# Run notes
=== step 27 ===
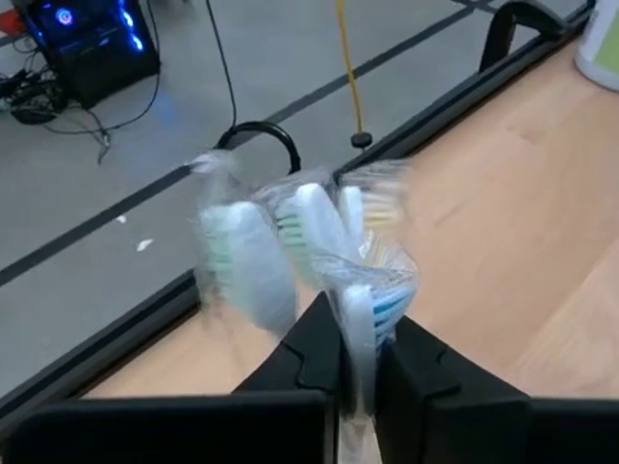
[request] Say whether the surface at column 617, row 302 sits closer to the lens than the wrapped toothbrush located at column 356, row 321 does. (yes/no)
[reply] No
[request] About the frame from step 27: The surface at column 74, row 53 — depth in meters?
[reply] 1.91 metres
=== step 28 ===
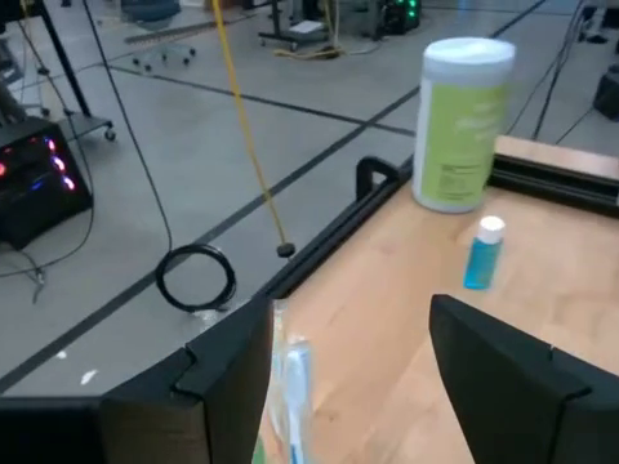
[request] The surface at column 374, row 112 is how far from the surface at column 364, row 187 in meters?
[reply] 2.43 metres
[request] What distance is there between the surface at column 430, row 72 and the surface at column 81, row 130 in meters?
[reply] 2.94 metres
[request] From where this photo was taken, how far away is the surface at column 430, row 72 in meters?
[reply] 0.50 metres
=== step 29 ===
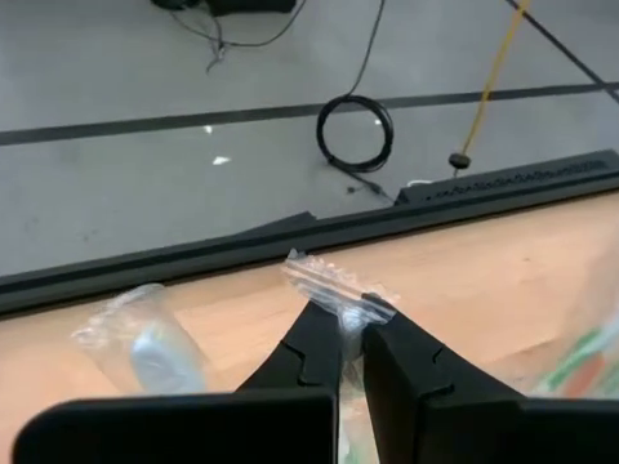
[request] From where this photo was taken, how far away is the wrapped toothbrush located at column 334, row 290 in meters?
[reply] 0.10 metres
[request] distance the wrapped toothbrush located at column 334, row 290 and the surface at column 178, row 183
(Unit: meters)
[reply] 1.41 metres
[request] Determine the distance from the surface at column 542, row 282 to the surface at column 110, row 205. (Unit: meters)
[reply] 1.29 metres
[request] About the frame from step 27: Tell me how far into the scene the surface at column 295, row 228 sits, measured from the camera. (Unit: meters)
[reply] 0.10 metres
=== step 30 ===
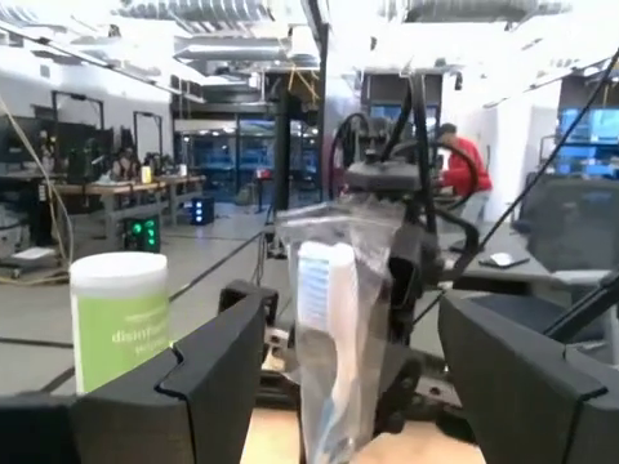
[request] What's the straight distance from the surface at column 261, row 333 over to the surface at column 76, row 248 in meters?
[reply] 4.95 metres
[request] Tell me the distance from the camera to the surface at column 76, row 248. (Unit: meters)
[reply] 4.40 metres
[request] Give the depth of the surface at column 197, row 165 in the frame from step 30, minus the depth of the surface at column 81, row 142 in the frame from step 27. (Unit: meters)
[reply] 4.04 metres
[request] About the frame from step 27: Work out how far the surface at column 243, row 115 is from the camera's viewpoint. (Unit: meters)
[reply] 1.87 metres
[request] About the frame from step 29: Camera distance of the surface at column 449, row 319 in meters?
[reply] 0.30 metres
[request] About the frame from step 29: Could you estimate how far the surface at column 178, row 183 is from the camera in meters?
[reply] 1.42 metres
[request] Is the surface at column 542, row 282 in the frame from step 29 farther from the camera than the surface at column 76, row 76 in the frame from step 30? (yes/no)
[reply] No
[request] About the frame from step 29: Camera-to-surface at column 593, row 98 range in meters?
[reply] 2.21 metres
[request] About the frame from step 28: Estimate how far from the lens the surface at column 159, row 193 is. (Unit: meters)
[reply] 2.36 metres
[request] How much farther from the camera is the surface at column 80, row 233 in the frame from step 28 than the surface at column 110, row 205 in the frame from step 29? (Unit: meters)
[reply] 0.78 metres
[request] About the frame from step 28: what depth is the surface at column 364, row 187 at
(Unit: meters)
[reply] 0.69 metres
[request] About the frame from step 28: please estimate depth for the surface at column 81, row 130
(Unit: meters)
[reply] 2.85 metres
